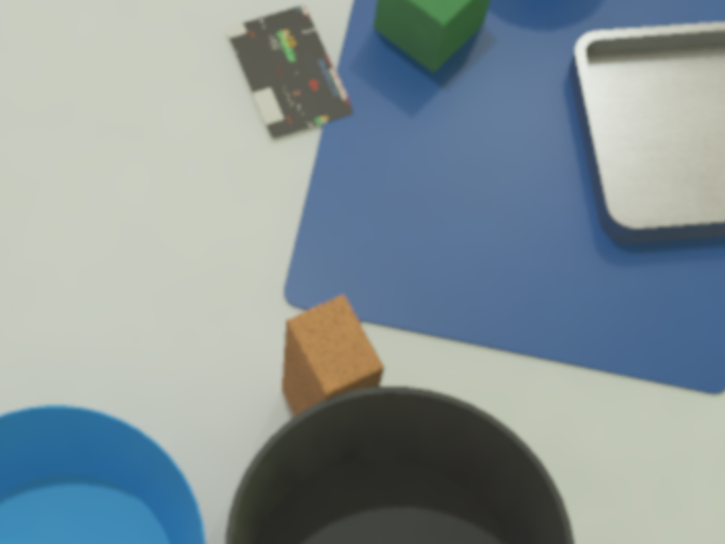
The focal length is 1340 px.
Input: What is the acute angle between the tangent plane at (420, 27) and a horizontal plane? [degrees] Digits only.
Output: 90
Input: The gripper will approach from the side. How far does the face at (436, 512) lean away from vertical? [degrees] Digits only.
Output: 90
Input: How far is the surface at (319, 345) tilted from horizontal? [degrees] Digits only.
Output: 0
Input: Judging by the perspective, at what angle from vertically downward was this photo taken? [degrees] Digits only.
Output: 26
